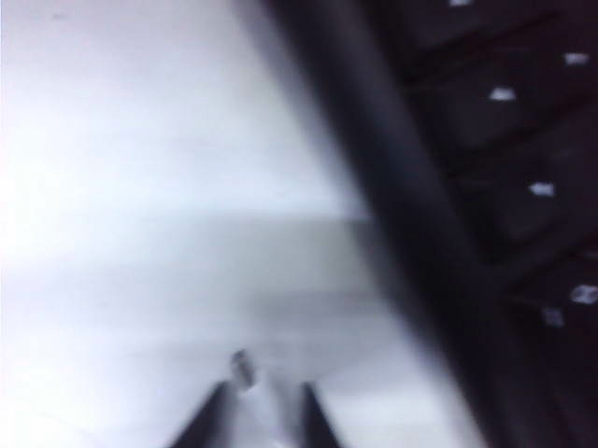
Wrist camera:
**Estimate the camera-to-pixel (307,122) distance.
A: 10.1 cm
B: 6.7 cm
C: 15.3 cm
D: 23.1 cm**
A

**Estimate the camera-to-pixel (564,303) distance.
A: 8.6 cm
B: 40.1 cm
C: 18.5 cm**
A

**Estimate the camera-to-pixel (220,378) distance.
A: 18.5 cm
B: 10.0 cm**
B

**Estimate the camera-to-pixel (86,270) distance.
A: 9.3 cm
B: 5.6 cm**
A

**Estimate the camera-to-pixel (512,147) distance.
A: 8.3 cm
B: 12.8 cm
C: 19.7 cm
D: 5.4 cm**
A

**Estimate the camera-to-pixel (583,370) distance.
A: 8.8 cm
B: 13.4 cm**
A

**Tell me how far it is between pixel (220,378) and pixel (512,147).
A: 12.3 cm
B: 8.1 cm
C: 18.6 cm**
B

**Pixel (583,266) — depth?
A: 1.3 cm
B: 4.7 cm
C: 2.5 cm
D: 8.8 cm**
D

